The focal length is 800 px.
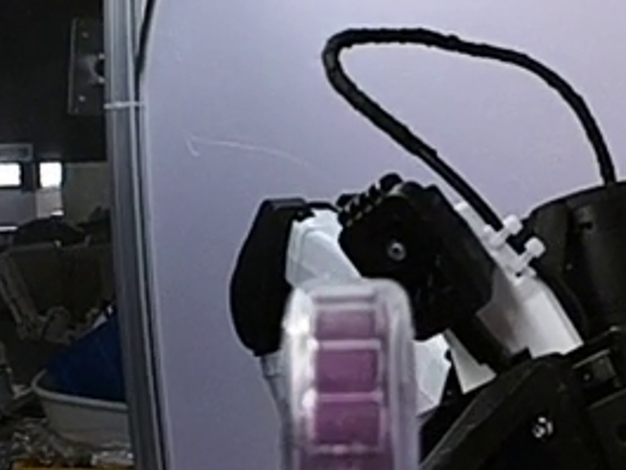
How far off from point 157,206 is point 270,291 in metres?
0.28

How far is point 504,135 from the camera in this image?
0.71 m

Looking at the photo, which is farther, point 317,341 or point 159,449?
point 159,449

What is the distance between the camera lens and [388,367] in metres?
0.07

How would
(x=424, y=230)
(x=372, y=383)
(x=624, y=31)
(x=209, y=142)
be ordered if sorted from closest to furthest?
1. (x=372, y=383)
2. (x=424, y=230)
3. (x=624, y=31)
4. (x=209, y=142)

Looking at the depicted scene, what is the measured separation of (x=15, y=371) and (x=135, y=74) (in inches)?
31.29

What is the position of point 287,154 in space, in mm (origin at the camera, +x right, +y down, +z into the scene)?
(-24, -75, 751)

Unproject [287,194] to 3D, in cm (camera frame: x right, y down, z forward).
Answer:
(-2.4, -3.8, 75.6)

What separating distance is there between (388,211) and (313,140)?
1.607 feet

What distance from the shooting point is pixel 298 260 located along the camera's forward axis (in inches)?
20.49

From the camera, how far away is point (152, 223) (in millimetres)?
791

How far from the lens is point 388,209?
260 mm

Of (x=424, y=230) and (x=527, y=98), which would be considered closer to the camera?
(x=424, y=230)

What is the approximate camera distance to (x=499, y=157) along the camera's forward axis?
710 mm

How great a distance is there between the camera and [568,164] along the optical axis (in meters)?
0.70

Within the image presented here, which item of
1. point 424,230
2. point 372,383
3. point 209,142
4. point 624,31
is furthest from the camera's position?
point 209,142

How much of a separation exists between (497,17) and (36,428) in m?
0.81

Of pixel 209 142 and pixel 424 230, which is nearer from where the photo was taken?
pixel 424 230

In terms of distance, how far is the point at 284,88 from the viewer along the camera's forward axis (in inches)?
29.27

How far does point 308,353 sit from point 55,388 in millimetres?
1078

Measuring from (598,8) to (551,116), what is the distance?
0.11 metres

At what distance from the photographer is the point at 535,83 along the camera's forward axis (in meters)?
0.69

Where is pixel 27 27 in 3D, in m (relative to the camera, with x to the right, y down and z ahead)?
(-0.318, -0.226, 0.830)
